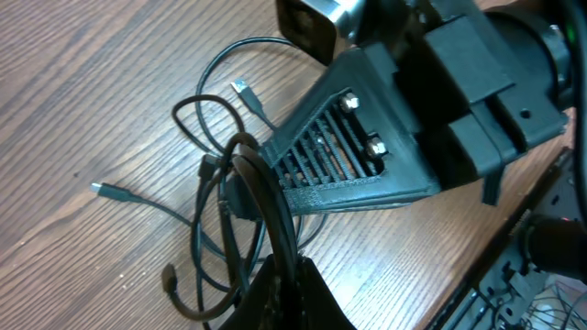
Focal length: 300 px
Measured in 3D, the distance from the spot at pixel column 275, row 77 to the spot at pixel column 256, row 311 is 295 mm.
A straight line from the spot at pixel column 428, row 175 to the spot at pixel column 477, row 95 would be 30 mm long.
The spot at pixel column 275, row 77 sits 327 mm from the camera.
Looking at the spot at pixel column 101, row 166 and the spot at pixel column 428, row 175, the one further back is the spot at pixel column 101, row 166.
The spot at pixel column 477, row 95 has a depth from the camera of 86 mm.
